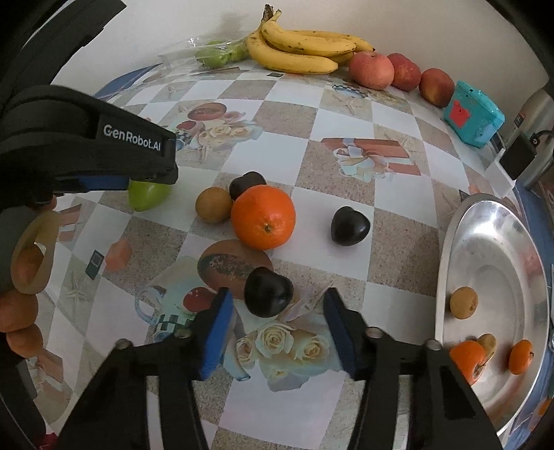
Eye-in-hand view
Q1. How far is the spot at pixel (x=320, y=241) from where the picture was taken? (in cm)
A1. 14.5 cm

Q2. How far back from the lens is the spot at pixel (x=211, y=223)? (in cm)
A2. 14.5 cm

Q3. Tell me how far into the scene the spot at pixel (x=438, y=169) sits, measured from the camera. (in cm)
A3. 17.9 cm

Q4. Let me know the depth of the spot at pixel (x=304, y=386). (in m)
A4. 0.100 m

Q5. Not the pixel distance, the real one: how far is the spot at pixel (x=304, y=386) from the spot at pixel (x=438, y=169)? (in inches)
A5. 9.5 in

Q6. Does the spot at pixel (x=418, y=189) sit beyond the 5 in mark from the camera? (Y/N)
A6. Y

